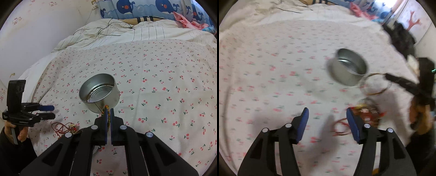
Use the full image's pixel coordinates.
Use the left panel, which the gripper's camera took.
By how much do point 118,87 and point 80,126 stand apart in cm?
15.2

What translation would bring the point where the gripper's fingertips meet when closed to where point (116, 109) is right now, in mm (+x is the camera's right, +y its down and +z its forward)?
(17, 8, 65)

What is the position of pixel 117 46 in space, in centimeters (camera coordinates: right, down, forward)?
(4.7, -26.3, 43.7)

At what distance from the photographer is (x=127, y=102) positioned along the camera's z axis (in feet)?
0.64

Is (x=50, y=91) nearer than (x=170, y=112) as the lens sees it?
No

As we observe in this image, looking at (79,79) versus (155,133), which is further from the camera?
(79,79)

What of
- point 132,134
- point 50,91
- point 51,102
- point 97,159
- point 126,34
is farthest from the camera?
point 126,34

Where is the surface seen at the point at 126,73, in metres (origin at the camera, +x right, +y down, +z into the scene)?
(0.057, -0.058, 0.265)

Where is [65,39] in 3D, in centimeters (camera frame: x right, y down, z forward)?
(-41.4, -49.3, 61.6)

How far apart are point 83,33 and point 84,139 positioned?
3.071 ft

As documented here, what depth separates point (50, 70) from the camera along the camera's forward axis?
0.41m

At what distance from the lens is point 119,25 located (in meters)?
0.70

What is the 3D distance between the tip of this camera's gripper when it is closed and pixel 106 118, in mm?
33

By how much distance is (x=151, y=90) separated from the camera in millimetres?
183

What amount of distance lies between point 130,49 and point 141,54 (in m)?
0.08

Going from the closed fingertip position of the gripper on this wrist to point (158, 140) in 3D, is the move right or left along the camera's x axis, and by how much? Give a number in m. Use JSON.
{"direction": "right", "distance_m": 0.042}

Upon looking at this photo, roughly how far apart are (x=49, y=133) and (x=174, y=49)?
58.3 centimetres

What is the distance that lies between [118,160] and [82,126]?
12.4 centimetres

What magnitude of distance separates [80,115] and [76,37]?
780 millimetres

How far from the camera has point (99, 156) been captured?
0.12 meters

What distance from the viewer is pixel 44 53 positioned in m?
0.59

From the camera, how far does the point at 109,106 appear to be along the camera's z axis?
0.622 ft

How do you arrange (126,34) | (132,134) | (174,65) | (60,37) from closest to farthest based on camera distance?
1. (132,134)
2. (174,65)
3. (126,34)
4. (60,37)

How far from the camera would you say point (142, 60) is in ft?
0.91

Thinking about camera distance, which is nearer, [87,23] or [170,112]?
[170,112]

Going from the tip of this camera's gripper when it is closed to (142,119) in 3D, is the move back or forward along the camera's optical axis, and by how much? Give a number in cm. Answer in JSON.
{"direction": "forward", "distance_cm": 2.6}

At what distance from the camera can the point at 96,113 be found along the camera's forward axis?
8.20 inches
